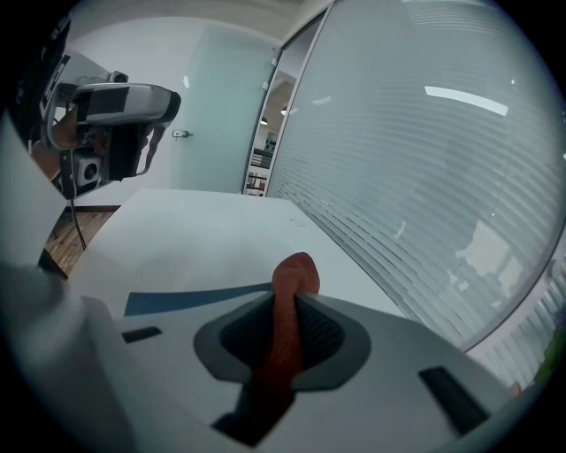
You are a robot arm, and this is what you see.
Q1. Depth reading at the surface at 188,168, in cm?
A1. 136.7

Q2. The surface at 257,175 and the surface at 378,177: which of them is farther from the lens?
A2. surface at 257,175

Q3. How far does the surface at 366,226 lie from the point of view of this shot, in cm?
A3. 33.7

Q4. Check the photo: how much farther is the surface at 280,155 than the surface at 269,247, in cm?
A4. 49.0

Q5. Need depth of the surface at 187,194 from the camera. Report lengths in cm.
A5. 40.4

